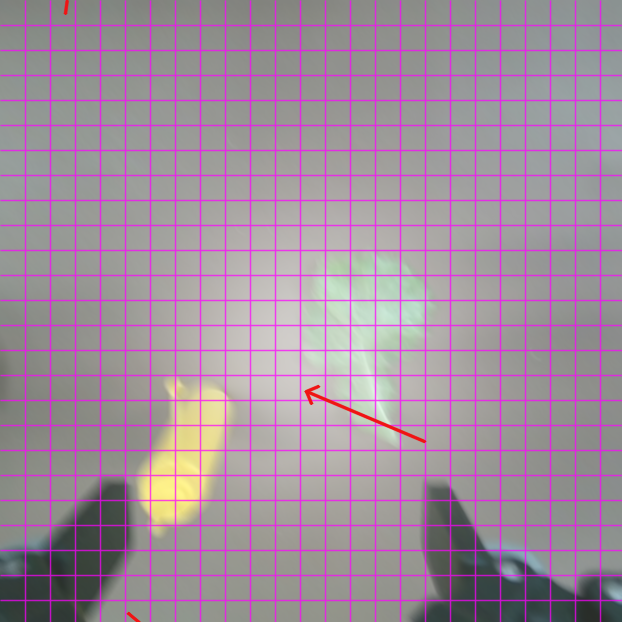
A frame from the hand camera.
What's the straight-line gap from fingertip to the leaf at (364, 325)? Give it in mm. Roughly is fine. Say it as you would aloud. two hundred ninety-six millimetres
